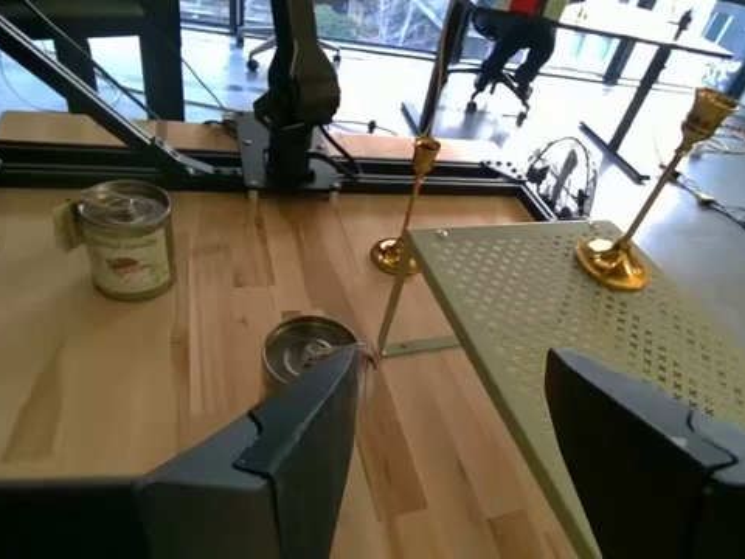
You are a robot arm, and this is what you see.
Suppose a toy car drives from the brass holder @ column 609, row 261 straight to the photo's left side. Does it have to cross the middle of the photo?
yes
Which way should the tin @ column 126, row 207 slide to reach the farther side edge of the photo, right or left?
right
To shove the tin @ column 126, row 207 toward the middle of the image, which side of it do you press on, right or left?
left
